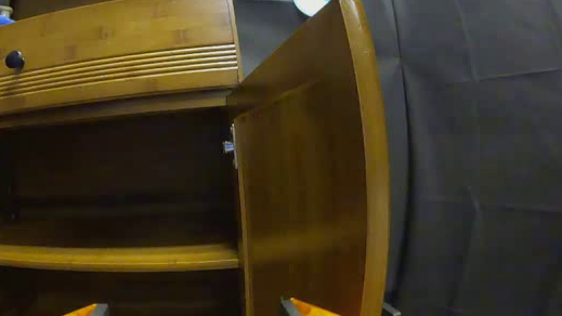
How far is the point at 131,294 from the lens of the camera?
732mm

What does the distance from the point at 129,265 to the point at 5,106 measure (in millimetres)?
290

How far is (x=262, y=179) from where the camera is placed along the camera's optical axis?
0.996 feet

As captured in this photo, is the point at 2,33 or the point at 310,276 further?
the point at 2,33

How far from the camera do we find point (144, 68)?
37.6 centimetres

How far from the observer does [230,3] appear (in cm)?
40.2

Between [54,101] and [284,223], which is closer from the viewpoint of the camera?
[284,223]

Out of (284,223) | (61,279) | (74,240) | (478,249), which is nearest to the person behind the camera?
(284,223)

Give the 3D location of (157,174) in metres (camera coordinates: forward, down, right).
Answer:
(0.741, 0.044, -0.275)

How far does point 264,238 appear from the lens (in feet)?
1.034

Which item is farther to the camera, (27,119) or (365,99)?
(27,119)

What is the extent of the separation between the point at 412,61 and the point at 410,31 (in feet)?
0.384

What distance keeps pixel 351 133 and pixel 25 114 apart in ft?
1.351

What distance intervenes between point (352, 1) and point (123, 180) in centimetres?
71.6

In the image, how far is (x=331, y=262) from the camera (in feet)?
0.568

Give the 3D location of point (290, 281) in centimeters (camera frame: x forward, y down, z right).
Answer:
(24.5, 10.4, 1.1)

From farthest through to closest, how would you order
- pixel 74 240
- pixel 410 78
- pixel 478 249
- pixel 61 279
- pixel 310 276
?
pixel 410 78 → pixel 478 249 → pixel 61 279 → pixel 74 240 → pixel 310 276

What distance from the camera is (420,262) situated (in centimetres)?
108.3

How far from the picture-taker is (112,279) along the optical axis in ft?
2.378

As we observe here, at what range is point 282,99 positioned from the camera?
0.737 ft

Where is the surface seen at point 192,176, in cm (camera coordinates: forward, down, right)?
(76.0, 4.9, -19.8)

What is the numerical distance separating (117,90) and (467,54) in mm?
972

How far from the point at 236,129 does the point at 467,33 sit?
35.43 inches
